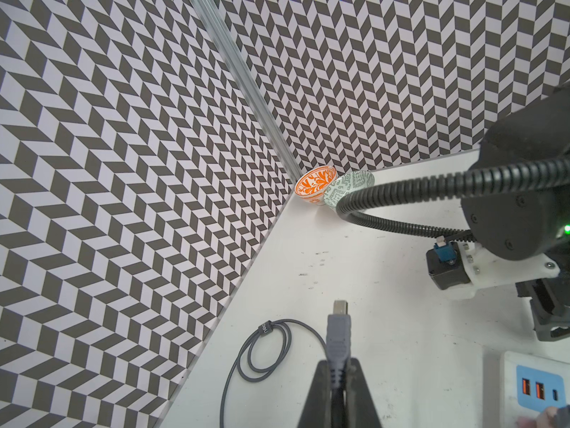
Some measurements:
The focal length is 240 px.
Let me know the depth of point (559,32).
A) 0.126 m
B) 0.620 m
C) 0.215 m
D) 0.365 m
D
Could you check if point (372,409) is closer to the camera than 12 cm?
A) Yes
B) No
A
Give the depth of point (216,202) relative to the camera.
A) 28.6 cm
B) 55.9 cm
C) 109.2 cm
B
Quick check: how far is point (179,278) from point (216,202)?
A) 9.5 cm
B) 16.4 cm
B
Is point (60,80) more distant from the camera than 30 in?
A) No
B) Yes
A
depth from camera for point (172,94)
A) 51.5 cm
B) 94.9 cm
A
